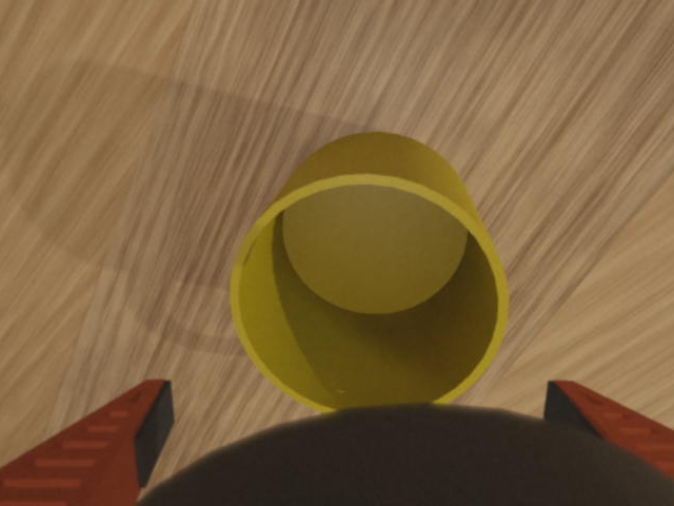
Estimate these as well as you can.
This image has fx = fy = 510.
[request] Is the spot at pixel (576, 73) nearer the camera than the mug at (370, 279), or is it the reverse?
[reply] spot at pixel (576, 73)
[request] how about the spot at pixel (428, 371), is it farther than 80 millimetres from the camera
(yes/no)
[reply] Yes
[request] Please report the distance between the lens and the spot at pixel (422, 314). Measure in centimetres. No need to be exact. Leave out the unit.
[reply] 23
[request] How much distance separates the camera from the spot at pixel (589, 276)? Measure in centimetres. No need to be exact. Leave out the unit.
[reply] 24
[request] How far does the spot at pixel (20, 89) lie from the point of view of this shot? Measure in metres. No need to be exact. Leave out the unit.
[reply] 0.23
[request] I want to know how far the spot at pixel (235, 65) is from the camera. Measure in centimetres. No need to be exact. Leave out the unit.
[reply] 22
